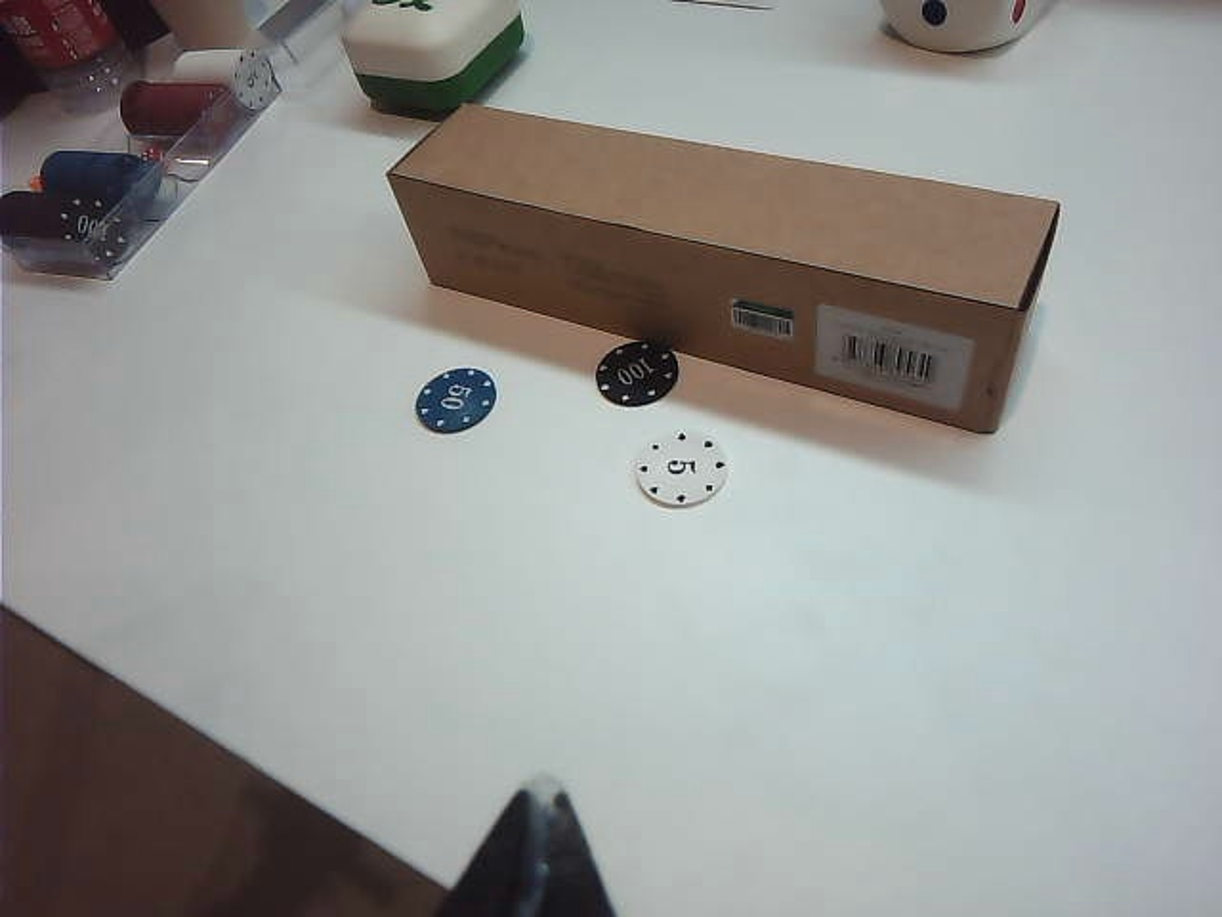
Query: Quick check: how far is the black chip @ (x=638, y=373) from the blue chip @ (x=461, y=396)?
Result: About 3.3 in, straight-line.
